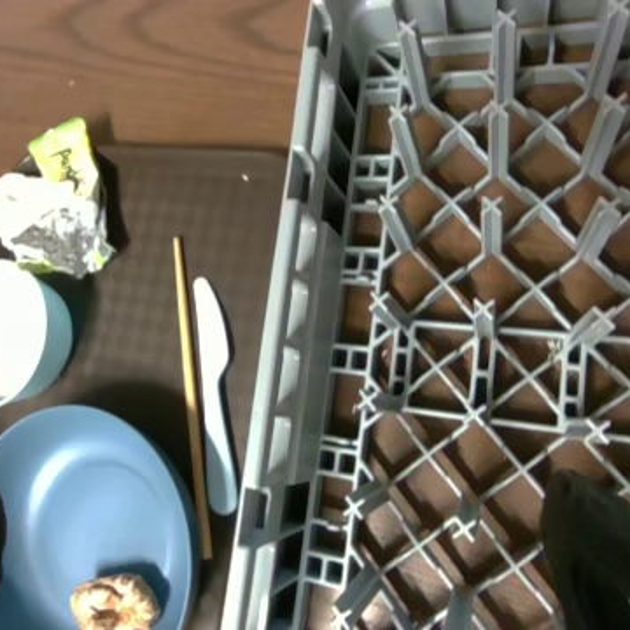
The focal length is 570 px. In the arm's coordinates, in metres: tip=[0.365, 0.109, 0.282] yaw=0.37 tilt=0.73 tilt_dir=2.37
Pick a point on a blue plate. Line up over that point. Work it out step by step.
Blue plate: pixel (100, 522)
Spot straight below the gripper: (438, 464)
Offset right in the picture ≈ -0.251 m
Offset up in the picture ≈ -0.047 m
Picture right, in the arm's axes = (cos(yaw), sin(yaw)) = (cos(0.37), sin(0.37)) = (0.932, 0.362)
Picture up, in the arm's axes = (-sin(yaw), cos(yaw)) = (-0.362, 0.932)
Move = offset right × picture right + offset up × picture up = -0.251 × (0.932, 0.362) + (-0.047) × (-0.362, 0.932) = (-0.217, -0.135) m
Target = tip + move = (0.365, 0.109) + (-0.217, -0.135) = (0.148, -0.026) m
Length of the move = √((-0.217)² + (-0.135)²) = 0.256 m
Already lined up (within 0.02 m)? 0.256 ≥ 0.02, so no
